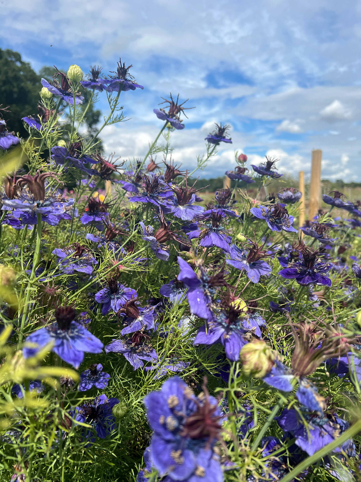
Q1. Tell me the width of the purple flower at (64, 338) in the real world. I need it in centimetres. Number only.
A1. 4.4

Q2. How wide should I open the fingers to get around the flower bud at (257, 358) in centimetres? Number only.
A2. 2.0

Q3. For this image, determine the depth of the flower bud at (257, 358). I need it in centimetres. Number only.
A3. 21.3

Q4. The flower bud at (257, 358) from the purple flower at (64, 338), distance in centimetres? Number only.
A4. 11.7

